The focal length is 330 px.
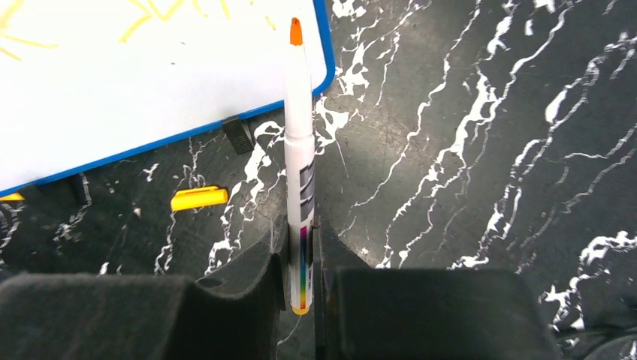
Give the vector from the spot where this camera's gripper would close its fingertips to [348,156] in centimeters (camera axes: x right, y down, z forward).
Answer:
(3.1, -3.9, 10.8)

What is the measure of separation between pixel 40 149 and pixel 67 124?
1.29 inches

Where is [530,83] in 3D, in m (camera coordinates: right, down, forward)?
(0.165, -0.078, 0.251)

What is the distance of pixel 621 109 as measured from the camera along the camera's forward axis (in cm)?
25.5

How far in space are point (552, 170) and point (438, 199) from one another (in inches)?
3.75

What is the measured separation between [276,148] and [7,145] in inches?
6.67

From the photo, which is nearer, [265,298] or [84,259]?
[265,298]

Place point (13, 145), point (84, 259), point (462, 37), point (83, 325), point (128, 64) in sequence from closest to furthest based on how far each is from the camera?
point (83, 325) < point (128, 64) < point (13, 145) < point (462, 37) < point (84, 259)

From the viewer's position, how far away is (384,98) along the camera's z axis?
25.1cm

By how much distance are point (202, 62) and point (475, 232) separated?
0.24 metres

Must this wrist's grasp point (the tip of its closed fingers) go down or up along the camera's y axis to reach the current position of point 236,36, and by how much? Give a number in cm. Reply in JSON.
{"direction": "up", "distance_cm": 9.6}

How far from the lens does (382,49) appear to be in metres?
0.25

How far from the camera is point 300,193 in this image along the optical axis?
110mm

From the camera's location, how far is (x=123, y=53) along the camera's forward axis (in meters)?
0.17

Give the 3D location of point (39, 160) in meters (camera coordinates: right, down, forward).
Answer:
(-0.188, -0.016, 0.217)

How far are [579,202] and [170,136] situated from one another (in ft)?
1.06

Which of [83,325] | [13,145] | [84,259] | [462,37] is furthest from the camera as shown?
[84,259]

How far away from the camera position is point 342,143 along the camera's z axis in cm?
25.6

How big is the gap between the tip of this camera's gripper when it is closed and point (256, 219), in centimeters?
12.2

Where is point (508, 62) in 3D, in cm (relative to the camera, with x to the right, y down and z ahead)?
(14.6, -9.3, 24.9)

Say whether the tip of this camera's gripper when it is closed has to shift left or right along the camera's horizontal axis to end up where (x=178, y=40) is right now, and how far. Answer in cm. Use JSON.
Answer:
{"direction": "left", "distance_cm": 6.5}

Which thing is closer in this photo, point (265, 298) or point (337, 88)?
point (265, 298)

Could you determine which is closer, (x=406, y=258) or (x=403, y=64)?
(x=403, y=64)

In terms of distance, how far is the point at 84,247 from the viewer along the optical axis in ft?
0.87

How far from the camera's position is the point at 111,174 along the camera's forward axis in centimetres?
25.7

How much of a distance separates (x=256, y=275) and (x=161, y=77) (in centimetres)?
15.5

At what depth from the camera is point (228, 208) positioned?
0.26m
